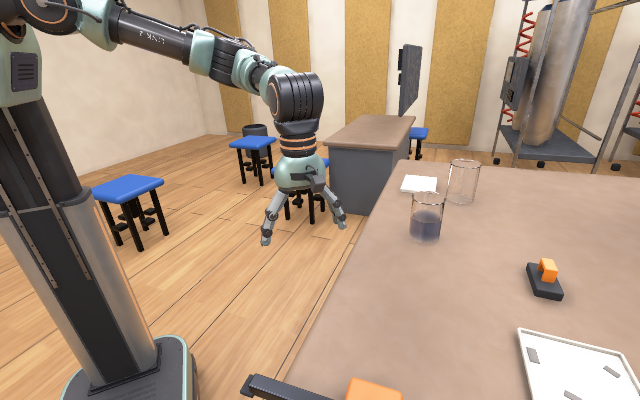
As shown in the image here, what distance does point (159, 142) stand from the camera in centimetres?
498.3

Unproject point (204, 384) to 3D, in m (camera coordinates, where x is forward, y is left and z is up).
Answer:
(1.296, 0.514, -0.821)

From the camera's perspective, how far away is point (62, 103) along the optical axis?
365.7cm

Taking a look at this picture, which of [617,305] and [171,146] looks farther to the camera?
[171,146]

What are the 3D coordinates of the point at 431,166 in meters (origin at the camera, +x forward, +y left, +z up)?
(1.408, -0.539, 0.162)

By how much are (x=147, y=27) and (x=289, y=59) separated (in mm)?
4416

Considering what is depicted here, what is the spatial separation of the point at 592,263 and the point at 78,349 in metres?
1.524

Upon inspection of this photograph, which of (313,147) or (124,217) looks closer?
(313,147)

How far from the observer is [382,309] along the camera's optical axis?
0.627 m

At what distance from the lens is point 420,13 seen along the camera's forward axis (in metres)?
3.750

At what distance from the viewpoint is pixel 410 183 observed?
1188mm

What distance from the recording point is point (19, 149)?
27.65 inches

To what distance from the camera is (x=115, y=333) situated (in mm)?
978

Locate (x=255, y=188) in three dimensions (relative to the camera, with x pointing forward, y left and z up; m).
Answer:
(3.282, 0.727, 0.130)

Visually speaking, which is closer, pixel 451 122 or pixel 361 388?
pixel 361 388

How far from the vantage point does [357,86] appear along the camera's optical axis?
4.356 metres

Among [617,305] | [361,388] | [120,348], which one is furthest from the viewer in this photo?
[120,348]

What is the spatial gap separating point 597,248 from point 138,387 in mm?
1520

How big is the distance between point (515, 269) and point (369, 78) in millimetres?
4029

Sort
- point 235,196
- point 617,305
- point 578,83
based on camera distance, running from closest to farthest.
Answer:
point 617,305 → point 235,196 → point 578,83

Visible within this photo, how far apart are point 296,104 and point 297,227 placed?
2.100m

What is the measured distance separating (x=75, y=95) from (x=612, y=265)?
5.172 metres

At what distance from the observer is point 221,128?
5.752m
